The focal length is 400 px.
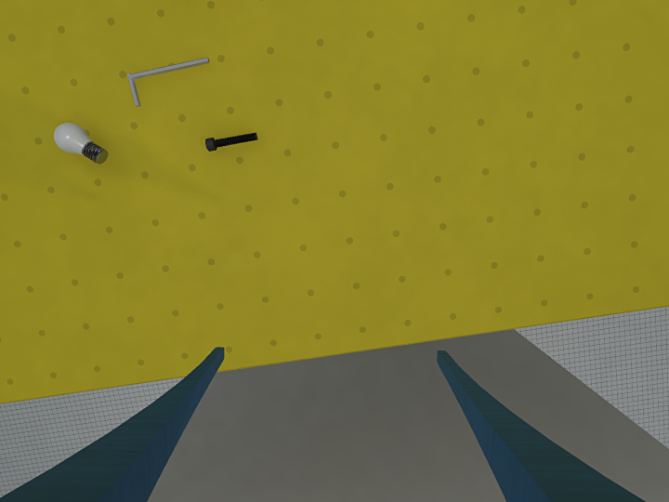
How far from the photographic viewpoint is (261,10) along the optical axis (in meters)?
0.284

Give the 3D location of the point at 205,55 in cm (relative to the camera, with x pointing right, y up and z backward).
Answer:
(-9.3, 14.1, -28.8)

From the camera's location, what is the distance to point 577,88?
0.293 meters

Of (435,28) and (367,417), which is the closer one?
(435,28)

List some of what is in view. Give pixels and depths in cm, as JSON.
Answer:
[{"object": "bolt", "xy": [229, 140], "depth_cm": 29.1}, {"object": "hex key", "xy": [159, 72], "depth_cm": 28.7}, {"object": "bulb", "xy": [78, 142], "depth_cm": 28.1}]

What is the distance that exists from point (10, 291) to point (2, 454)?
135.7 centimetres

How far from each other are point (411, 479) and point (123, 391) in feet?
3.164

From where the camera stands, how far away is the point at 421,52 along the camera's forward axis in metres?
0.289

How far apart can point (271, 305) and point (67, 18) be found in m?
0.253

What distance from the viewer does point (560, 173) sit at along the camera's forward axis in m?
0.302

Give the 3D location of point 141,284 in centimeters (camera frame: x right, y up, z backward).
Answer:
(-15.1, -2.6, -31.4)

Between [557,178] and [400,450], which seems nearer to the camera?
[557,178]

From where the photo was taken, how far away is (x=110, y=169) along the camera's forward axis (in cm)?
30.1

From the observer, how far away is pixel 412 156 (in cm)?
30.0

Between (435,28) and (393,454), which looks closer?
(435,28)

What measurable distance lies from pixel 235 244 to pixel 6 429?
142.8cm

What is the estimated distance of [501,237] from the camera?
1.014ft

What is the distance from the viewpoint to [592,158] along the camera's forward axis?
0.300 metres
